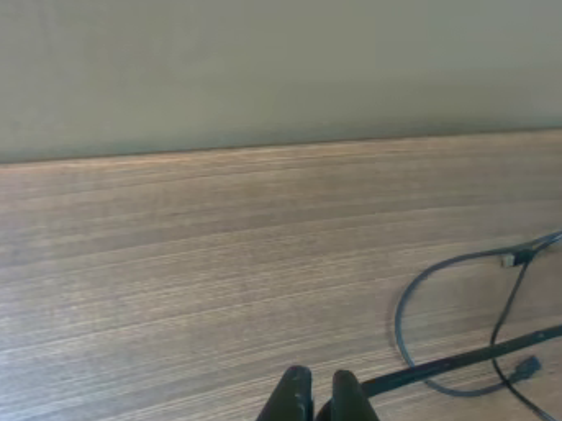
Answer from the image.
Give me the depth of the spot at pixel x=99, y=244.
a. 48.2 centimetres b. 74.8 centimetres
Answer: a. 48.2 centimetres
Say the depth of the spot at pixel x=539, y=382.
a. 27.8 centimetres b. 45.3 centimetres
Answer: b. 45.3 centimetres
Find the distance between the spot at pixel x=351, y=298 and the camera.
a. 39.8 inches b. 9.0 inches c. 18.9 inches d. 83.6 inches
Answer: c. 18.9 inches
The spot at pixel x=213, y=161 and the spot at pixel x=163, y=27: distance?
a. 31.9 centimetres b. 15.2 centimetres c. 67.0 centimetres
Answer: b. 15.2 centimetres
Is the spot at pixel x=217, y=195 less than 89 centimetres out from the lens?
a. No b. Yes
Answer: b. Yes
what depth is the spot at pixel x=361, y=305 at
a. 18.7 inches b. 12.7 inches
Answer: a. 18.7 inches
